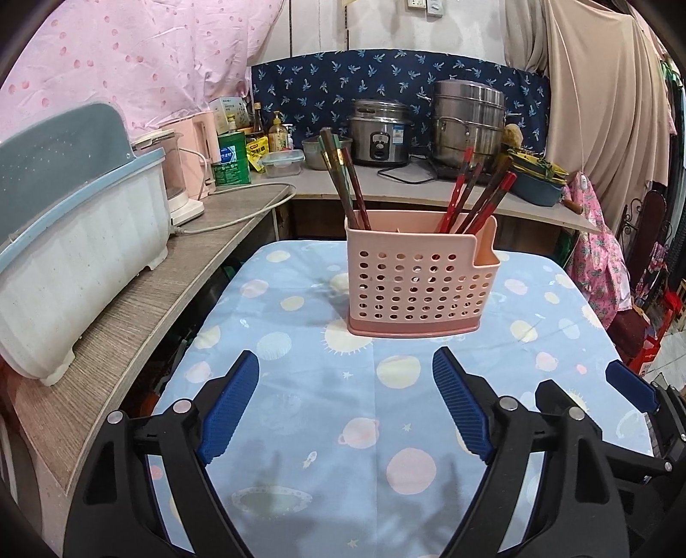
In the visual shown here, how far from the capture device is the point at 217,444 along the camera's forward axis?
0.064 m

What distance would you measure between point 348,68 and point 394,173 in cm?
59.3

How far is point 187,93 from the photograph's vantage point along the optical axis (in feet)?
2.001

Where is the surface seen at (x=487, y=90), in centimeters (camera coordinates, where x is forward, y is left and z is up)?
(60.1, -46.8, 61.0)

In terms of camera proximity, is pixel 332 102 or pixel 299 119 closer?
pixel 332 102

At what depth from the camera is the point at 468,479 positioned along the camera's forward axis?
173 mm

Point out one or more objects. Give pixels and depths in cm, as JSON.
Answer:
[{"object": "table", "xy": [343, 429], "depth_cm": 23.2}, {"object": "pink perforated plastic utensil holder", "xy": [418, 283], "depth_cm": 28.4}, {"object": "wood-grain counter", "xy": [129, 322], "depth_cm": 26.2}]

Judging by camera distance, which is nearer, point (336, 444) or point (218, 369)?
point (336, 444)

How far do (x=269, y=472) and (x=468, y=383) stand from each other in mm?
216

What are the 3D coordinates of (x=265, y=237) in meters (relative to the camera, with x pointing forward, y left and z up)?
(0.726, 0.226, 0.116)

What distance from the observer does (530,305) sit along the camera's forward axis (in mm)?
358

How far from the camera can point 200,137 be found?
1.798 ft

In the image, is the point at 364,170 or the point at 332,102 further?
the point at 332,102

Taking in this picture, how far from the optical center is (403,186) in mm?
739

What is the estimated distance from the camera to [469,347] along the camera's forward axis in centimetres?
30.6

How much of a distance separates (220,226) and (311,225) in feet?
1.409

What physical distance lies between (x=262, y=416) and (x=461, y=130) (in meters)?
0.912

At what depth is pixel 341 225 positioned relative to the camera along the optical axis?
86.1cm
